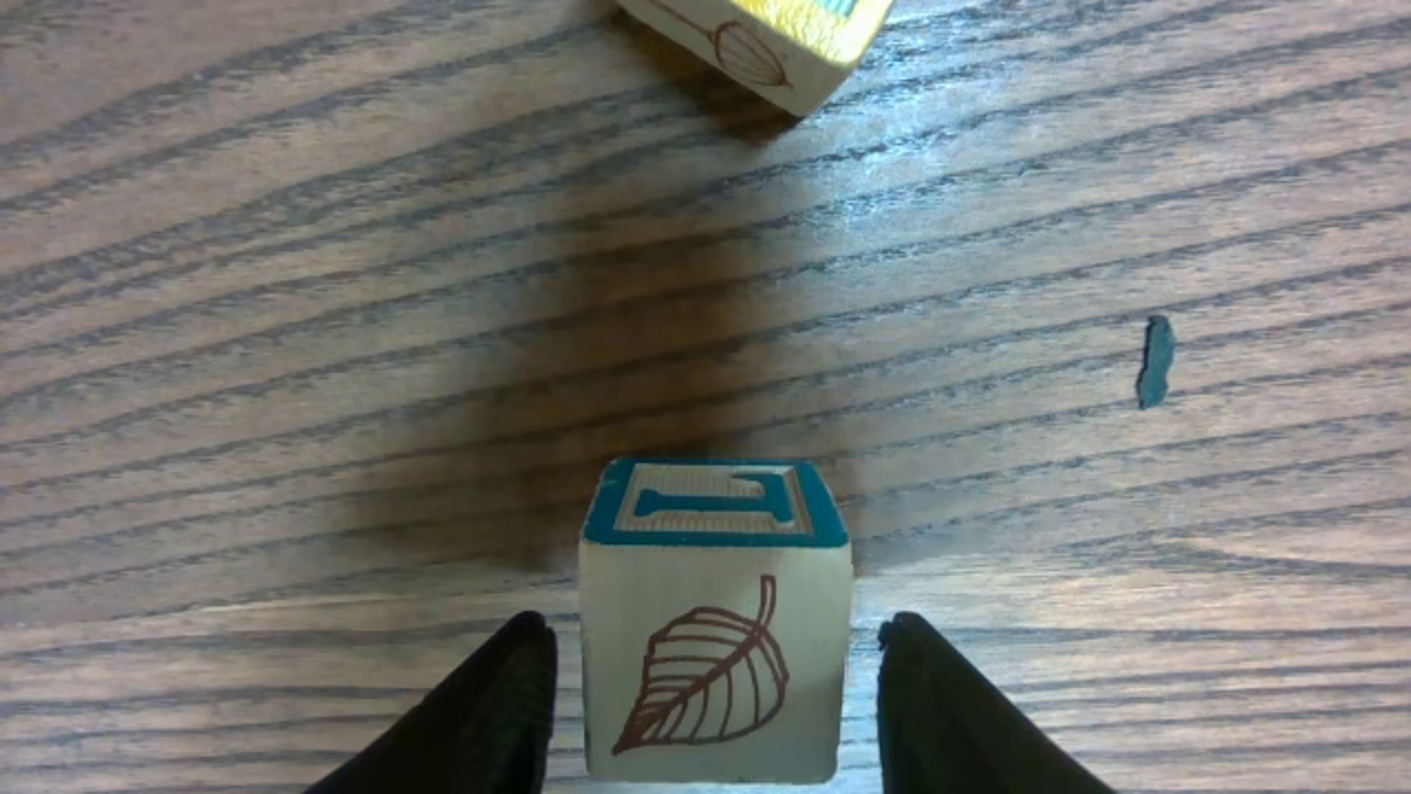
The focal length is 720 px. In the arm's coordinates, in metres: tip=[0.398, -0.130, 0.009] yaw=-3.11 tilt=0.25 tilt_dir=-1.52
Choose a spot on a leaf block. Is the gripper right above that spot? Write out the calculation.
Leaf block: at (719, 578)
Going straight down, the gripper lands at: (701, 652)
Error right in the image ~ 0.002 m
Error up in the image ~ 0.019 m
Image right, in the arm's axes = (cos(yaw), sin(yaw)) = (cos(-3.11), sin(-3.11)) = (-1.000, -0.032)
Image up, in the arm's axes = (-sin(yaw), cos(yaw)) = (0.032, -1.000)
Move = error right * image right + error up * image up = 0.002 * (-1.000, -0.032) + 0.019 * (0.032, -1.000) = (-0.001, -0.019) m
Goal = tip + move = (0.398, -0.130) + (-0.001, -0.019) = (0.397, -0.149) m
Distance to move = sqrt((-0.001)**2 + (-0.019)**2) = 0.019 m
Lined up (within 0.02 m)? 0.019 < 0.02, so yes
